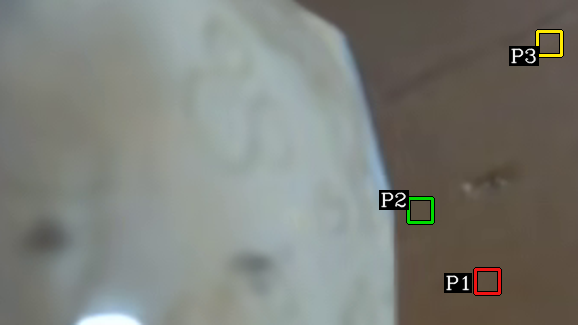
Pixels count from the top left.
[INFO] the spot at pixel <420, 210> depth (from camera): 8.3 inches
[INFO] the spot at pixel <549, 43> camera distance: 7.8 inches
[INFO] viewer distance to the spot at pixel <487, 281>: 8.3 inches
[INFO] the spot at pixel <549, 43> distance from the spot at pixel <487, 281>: 3.5 inches
